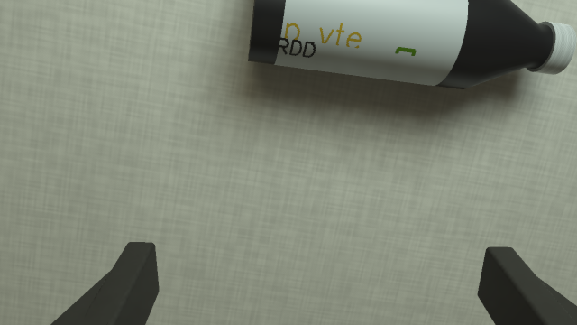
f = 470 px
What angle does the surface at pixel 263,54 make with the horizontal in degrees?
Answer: 60°
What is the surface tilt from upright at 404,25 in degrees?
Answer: 85°
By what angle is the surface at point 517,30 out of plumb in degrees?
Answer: 62°
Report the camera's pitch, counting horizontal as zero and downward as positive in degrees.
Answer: 76°
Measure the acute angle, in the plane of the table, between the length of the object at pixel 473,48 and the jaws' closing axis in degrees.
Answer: 6°
